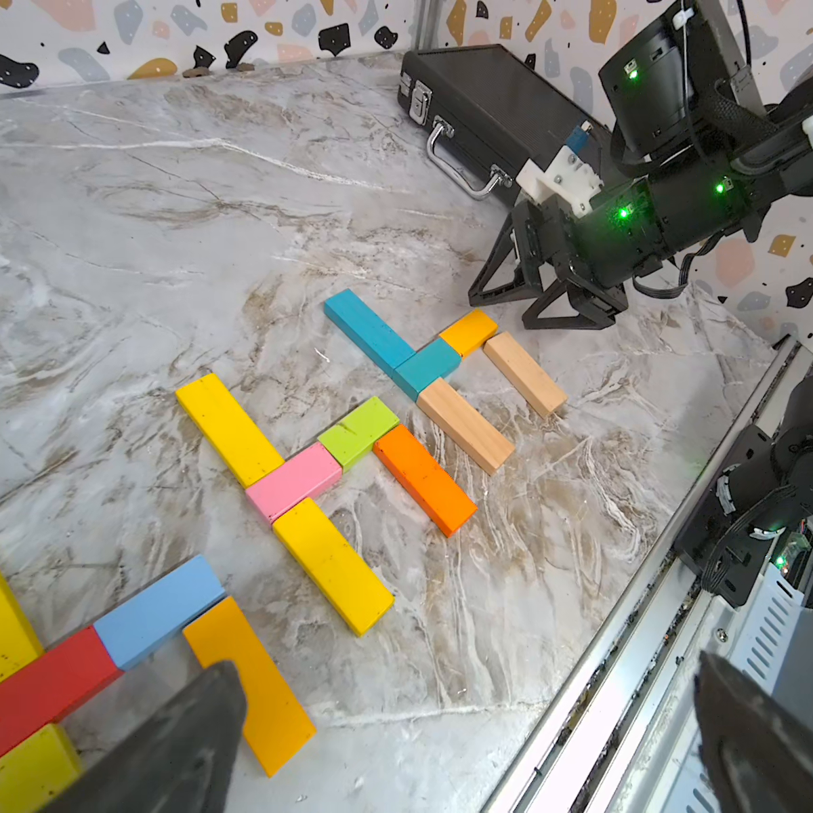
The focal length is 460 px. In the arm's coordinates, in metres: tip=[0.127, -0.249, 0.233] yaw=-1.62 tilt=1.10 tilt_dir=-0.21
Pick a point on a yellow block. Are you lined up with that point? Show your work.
Yellow block: pixel (219, 633)
Where the gripper would land if lowered vertically: (354, 731)
Gap right in the picture: about -0.083 m
Gap up in the picture: about 0.043 m
Picture right, in the arm's axes = (cos(yaw), sin(yaw)) = (cos(-1.62), sin(-1.62)) = (-0.049, -0.999)
Picture up, in the arm's axes = (-sin(yaw), cos(yaw)) = (0.999, -0.049)
Move = gap right * picture right + gap up * picture up = -0.083 * (-0.049, -0.999) + 0.043 * (0.999, -0.049) = (0.047, 0.081) m
Goal = tip + move = (0.127, -0.249) + (0.047, 0.081) = (0.174, -0.168) m
Length of the move = sqrt(0.047^2 + 0.081^2) = 0.094 m
Lined up (within 0.02 m)? 0.094 >= 0.02, so no
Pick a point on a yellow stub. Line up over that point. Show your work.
Yellow stub: pixel (215, 410)
Where the gripper would land if lowered vertically: (354, 731)
Gap right in the picture: about -0.124 m
Gap up in the picture: about 0.180 m
Picture right, in the arm's axes = (cos(yaw), sin(yaw)) = (cos(-1.62), sin(-1.62)) = (-0.049, -0.999)
Picture up, in the arm's axes = (-sin(yaw), cos(yaw)) = (0.999, -0.049)
Move = gap right * picture right + gap up * picture up = -0.124 * (-0.049, -0.999) + 0.180 * (0.999, -0.049) = (0.186, 0.115) m
Goal = tip + move = (0.127, -0.249) + (0.186, 0.115) = (0.313, -0.134) m
Length of the move = sqrt(0.186^2 + 0.115^2) = 0.219 m
Already lined up (within 0.02 m)? 0.219 >= 0.02, so no
